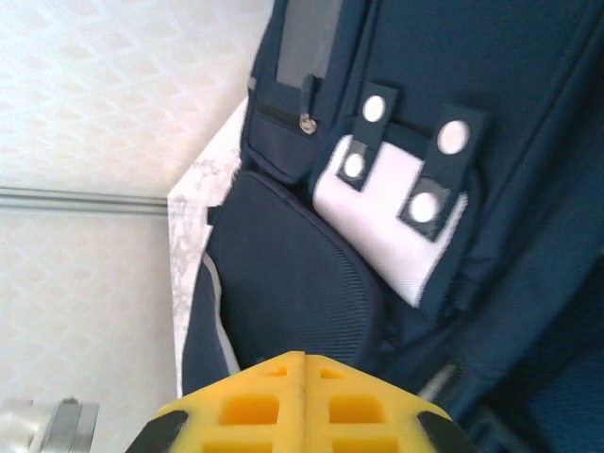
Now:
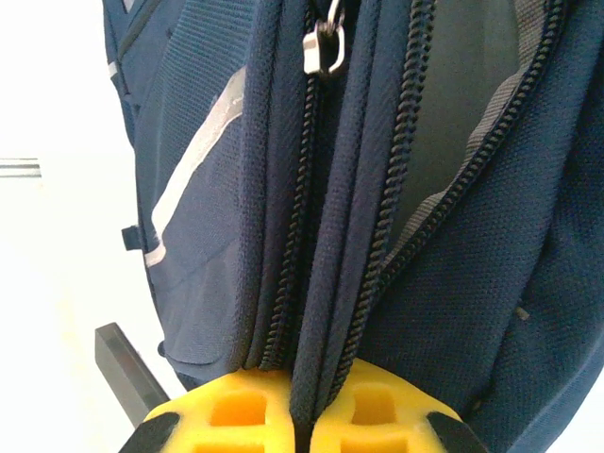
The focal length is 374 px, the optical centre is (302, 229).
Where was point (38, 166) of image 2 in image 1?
[167, 205]
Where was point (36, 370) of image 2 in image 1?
[135, 394]
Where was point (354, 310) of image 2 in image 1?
moved
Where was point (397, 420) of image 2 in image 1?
on the gripper
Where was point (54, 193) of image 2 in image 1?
[176, 232]
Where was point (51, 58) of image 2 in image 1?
[201, 117]
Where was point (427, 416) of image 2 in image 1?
on the gripper
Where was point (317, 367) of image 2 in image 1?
on the gripper
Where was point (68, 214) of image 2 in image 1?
[187, 253]
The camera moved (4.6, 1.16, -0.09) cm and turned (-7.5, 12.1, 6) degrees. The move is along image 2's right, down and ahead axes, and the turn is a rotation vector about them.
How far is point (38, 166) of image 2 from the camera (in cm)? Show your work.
In image 1: (167, 205)
Lens distortion: small
With the camera's turn undone = (167, 205) rotated by (7.5, -12.1, -6) degrees = (61, 170)
Shift in x = 61 − 38 = 23 px
Pixels from centre = 61 − 302 = -241 px
Depth = (focal length × move right − pixels from centre × move ahead) / shift = (374 × 4.6 − (-241) × (-0.09)) / 23 = (1720.4 − 21.69) / 23 = 1698.71 / 23 = 73.9 cm
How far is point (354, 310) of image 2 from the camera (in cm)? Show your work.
In image 1: it moved, so can't triangulate
Depth ≈ 6.3 cm
